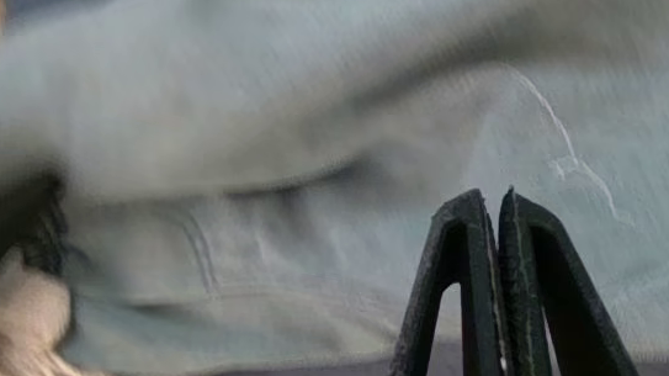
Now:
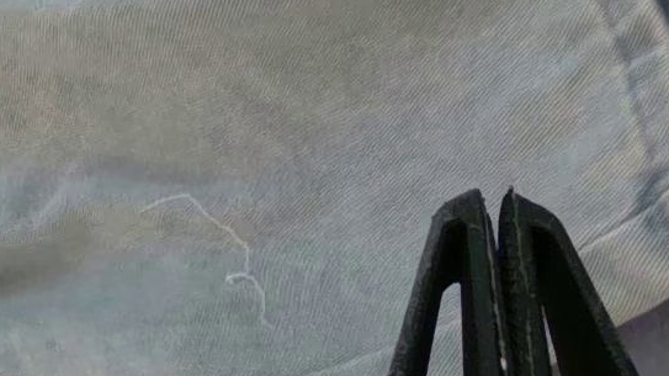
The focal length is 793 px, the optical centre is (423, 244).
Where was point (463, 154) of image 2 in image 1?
[643, 220]
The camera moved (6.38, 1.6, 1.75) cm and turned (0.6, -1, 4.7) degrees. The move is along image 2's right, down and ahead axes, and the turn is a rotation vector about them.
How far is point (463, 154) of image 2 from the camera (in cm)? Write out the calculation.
In image 1: (643, 220)
Lens distortion: small
Without the rotation = (643, 220) rotated by (-0.6, 1, -4.7) degrees = (655, 210)
Shift in x = 655 - 463 = 192 px
Pixels from centre = 655 - 423 = 232 px
Depth = (focal length × move right - pixels from centre × move ahead) / shift = (793 × 6.38 - 232 × 1.75) / 192 = (5059.34 - 406) / 192 = 4653.34 / 192 = 24.2 cm
